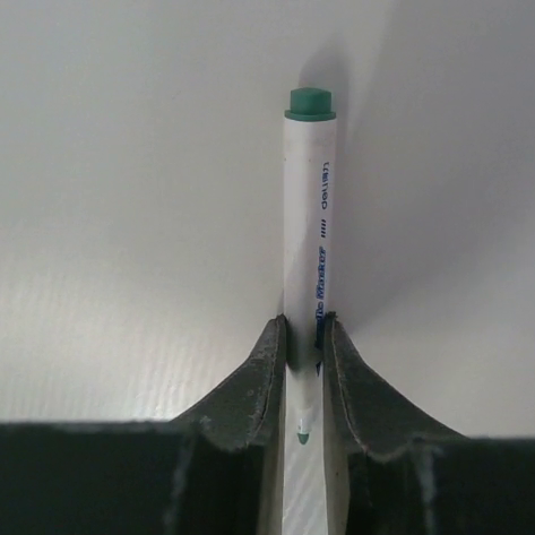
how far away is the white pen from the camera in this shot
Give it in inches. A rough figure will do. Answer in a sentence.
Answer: Along the camera's viewing axis, the white pen is 5 inches out.
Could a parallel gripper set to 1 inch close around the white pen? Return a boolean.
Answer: True
